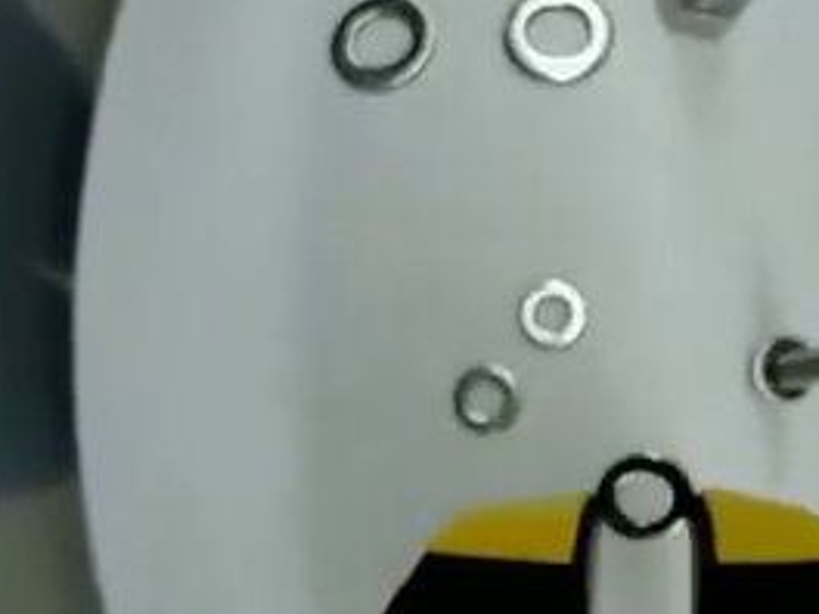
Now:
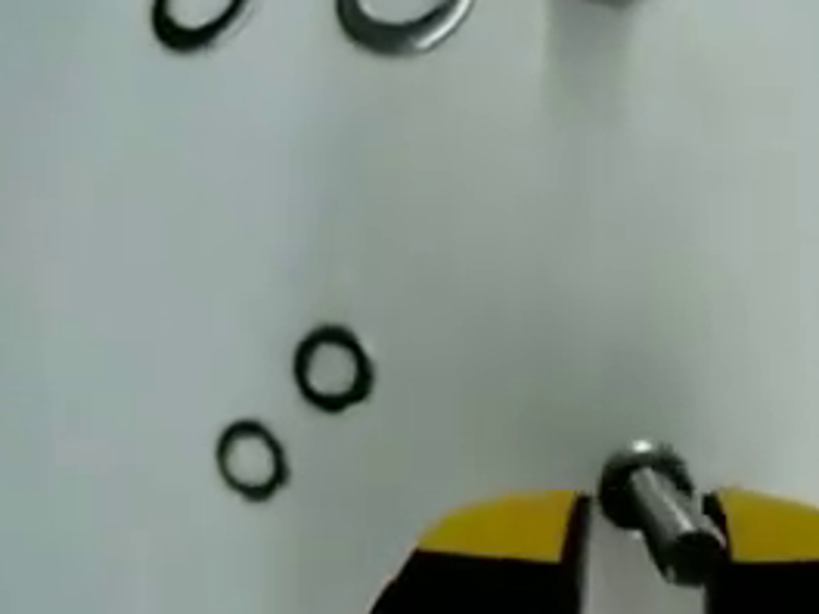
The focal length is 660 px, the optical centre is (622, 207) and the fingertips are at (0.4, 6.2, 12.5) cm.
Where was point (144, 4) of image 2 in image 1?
[321, 51]
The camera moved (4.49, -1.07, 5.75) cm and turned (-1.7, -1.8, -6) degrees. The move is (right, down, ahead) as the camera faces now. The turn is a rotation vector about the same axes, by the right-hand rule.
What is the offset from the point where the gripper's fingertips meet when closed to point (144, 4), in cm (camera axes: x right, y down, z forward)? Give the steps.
In image 1: (321, 51)
Lens distortion: too large to triangulate
Depth by eye ≈ 14.3 cm
Right of the camera ≈ -13.4 cm
Down from the camera ≈ -5.7 cm
From the fingertips = (right, down, depth) - fingertips = (-13.4, -5.7, 14.3) - (0.4, 6.2, 12.5) = (-13.8, -11.9, 1.8) cm
Is that point where the fingertips would close? no
